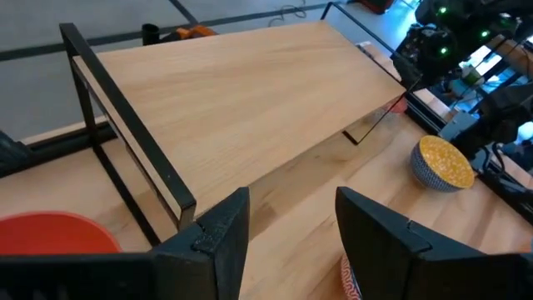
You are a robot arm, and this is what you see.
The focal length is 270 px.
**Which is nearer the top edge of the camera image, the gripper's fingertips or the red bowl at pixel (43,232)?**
The gripper's fingertips.

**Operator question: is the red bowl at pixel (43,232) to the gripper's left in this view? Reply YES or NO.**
YES.

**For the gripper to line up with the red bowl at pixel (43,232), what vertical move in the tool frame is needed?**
Down 10.4 centimetres.

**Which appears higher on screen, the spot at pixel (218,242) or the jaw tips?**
The jaw tips.

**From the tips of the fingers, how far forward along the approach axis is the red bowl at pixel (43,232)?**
11.7 centimetres.

